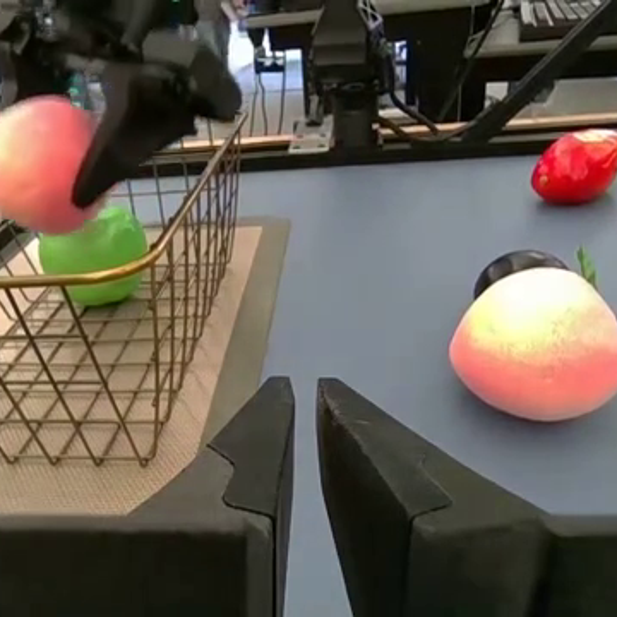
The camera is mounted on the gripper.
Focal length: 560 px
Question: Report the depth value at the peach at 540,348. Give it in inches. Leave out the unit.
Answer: 10.3

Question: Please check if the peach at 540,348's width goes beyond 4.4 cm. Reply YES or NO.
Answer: YES.

